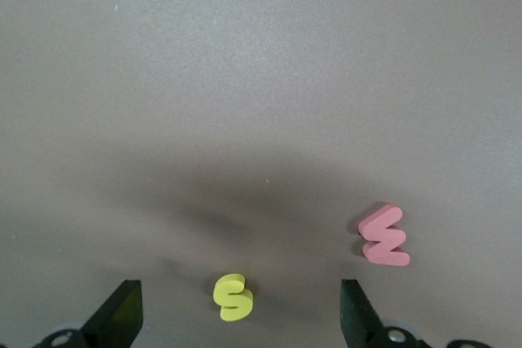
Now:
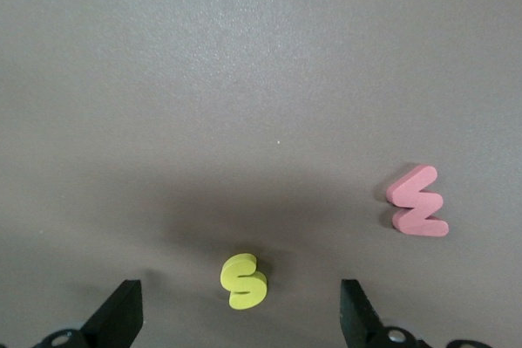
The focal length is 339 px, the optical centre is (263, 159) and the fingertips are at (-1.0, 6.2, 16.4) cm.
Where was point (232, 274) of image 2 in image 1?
[223, 292]
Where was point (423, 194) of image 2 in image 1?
[390, 230]
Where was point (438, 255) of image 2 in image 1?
[400, 280]
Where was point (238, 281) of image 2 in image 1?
[228, 297]
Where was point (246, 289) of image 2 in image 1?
[235, 304]
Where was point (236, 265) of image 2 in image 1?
[227, 285]
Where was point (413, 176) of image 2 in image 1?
[382, 214]
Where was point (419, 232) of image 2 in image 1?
[384, 262]
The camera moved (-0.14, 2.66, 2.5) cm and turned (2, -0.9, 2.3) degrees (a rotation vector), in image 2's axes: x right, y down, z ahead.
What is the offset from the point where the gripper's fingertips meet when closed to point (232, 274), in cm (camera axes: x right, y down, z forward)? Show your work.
Match in image 1: (223, 292)
Lens distortion: small
Without the rotation = (223, 292) rotated by (-2, 0.9, -2.3) degrees = (234, 307)
Shift in y = 307 - 274 = 33 px
Pixels from centre = 307 - 159 = 148 px
Depth = (focal length * move down - pixels from centre * move ahead) / shift = (339 * 2.66 - 148 * 2.5) / 33 = (901.74 - 370) / 33 = 531.74 / 33 = 16.1 cm
Right of the camera = (x - centre x) * depth / focal length = (232 - 263) * 16.1 / 339 = -1.5 cm
Down from the camera = (y - centre y) * depth / focal length = (274 - 159) * 16.1 / 339 = 5.5 cm
From the fingertips = (right, down, depth) - fingertips = (-1.5, 5.5, 16.1) - (-1.0, 6.2, 16.4) = (-0.5, -0.7, -0.3) cm
Between the fingers? yes
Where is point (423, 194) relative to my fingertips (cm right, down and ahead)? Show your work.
Match in image 1: (390, 230)
Lens distortion: small
Without the rotation = (390, 230) rotated by (-2, 0.9, -2.3) degrees = (400, 238)
Shift in y = 238 - 194 = 44 px
Pixels from centre = 238 - 159 = 79 px
Depth = (focal length * move down - pixels from centre * move ahead) / shift = (339 * 2.66 - 79 * 2.5) / 44 = (901.74 - 197.5) / 44 = 704.24 / 44 = 16.0 cm
Right of the camera = (x - centre x) * depth / focal length = (423 - 263) * 16.0 / 339 = 7.6 cm
Down from the camera = (y - centre y) * depth / focal length = (194 - 159) * 16.0 / 339 = 1.7 cm
From the fingertips = (right, down, depth) - fingertips = (7.6, 1.7, 16.0) - (-1.0, 6.2, 16.4) = (8.6, -4.5, -0.4) cm
Between the fingers? no
